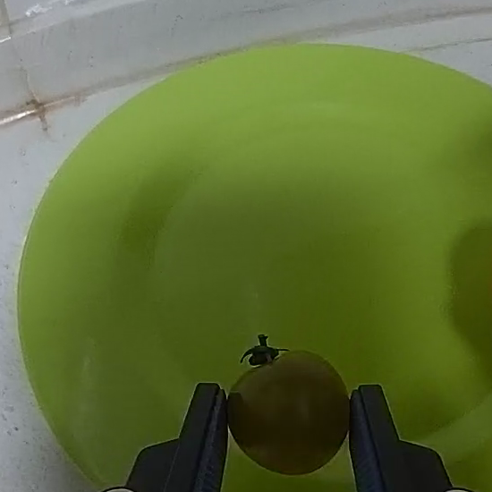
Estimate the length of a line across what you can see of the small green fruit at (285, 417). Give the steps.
Actual span ≈ 2.8 cm
Opposite edges: (266, 469), (311, 353)
Apparent span = √((311 − 266)² + (469 − 353)²) = 124 px
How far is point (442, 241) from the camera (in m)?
0.196
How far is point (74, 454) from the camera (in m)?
0.135
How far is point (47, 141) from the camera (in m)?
0.233
